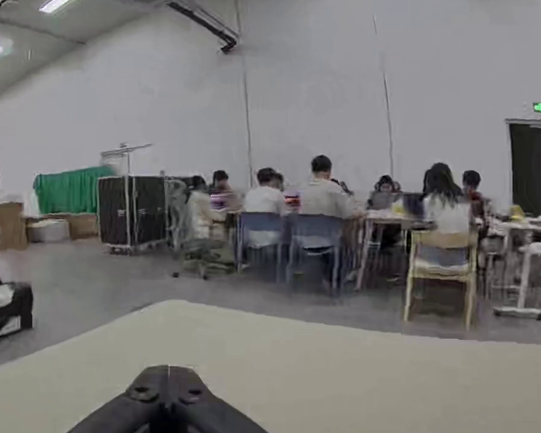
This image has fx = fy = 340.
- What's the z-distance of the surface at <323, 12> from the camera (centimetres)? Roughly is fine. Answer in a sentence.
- The camera sees the surface at <323, 12> at a depth of 576 cm.
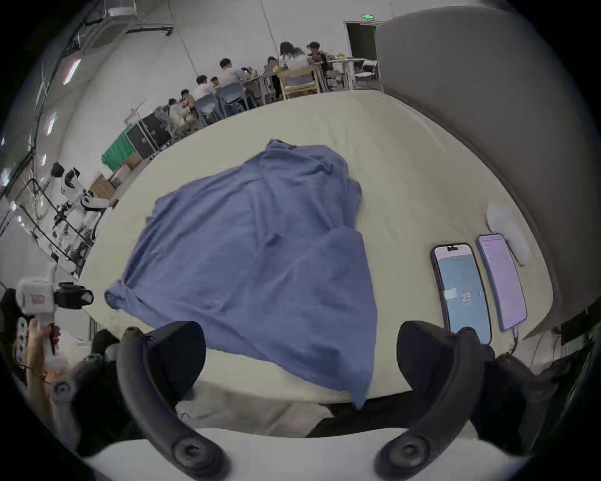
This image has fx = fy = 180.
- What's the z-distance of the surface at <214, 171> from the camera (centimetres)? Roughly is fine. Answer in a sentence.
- The camera sees the surface at <214, 171> at a depth of 52 cm.
